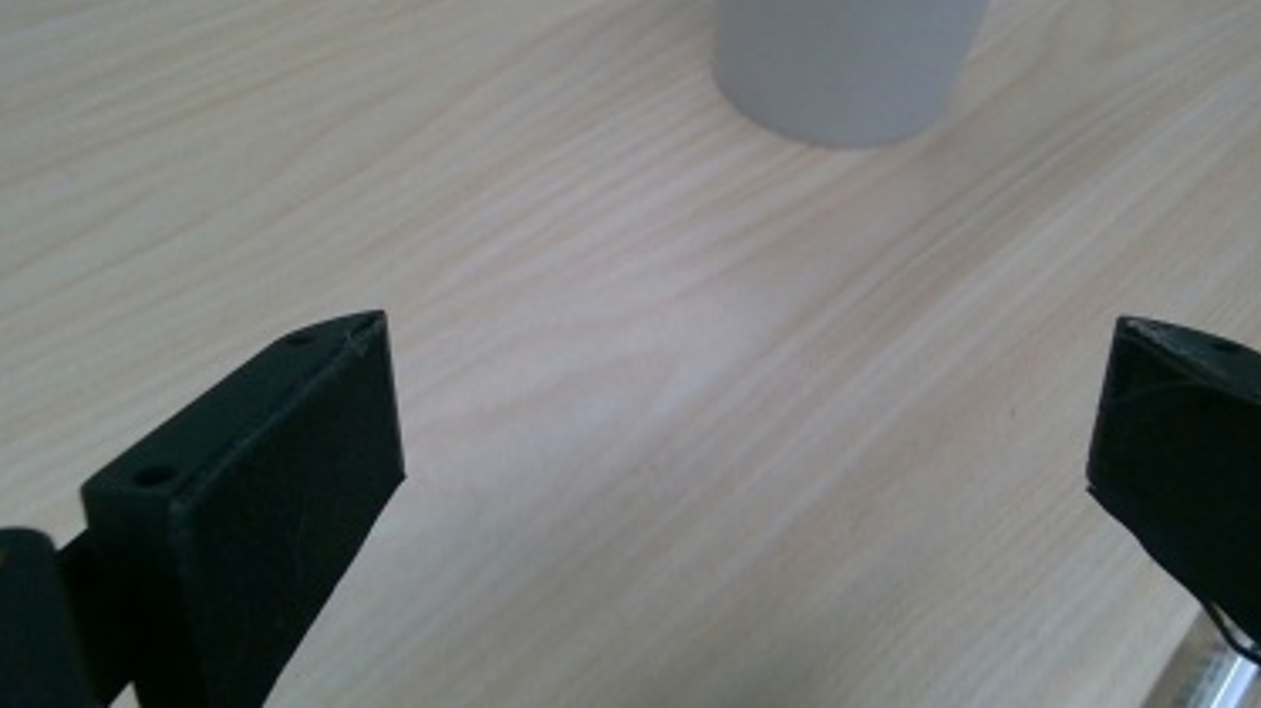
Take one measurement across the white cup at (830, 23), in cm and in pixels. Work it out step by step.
Actual span ≈ 7.6 cm
Edges: (719, 23), (979, 23)
Span in the image = 979 - 719 = 260 px
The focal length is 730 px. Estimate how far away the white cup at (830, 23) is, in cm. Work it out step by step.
Depth = focal length × actual span / span in the image = 730 × 7.6 / 260 = 21.3 cm
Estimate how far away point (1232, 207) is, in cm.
22.0
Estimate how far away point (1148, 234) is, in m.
0.213
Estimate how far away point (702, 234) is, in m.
0.209
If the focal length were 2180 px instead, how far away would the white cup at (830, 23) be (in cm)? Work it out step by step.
Depth = focal length × actual span / span in the image = 2180 × 7.6 / 260 = 63.7 cm
